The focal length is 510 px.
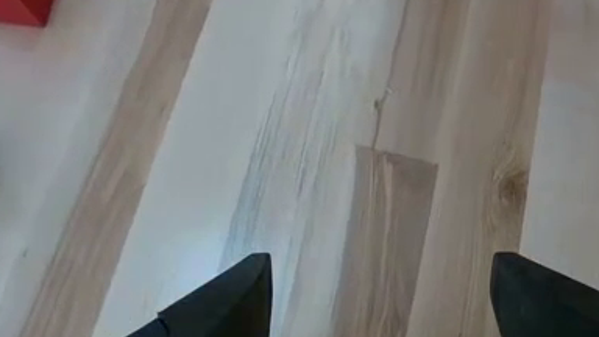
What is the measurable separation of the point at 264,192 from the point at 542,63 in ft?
0.51

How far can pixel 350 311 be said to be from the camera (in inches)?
8.59

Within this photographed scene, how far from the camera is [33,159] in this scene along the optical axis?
0.24 meters

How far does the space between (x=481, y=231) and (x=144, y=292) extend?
0.15 meters

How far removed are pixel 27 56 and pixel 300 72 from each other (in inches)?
5.37

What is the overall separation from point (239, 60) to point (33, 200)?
4.60 inches

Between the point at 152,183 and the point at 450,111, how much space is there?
0.15 metres

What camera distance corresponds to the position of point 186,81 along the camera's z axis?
256mm

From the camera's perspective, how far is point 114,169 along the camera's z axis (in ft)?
0.80

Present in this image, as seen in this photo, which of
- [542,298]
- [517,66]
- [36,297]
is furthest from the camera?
[517,66]

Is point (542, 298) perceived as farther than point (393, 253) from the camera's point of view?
No

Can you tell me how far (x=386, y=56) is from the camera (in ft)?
0.84

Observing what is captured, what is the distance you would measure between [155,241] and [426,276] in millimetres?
123

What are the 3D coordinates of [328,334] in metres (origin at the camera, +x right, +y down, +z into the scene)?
(0.013, 0.072, 0.215)

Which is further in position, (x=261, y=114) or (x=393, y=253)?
(x=261, y=114)

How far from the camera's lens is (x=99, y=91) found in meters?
0.26

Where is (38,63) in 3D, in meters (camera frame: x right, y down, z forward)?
(-0.129, -0.052, 0.261)

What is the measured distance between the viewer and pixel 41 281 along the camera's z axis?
0.23 meters

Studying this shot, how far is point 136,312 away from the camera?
221 mm

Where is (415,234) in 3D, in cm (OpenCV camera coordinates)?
(5.3, 3.0, 22.8)

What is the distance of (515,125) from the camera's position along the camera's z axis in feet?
0.80

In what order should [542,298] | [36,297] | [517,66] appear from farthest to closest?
[517,66]
[36,297]
[542,298]

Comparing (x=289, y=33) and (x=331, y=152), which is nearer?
(x=331, y=152)
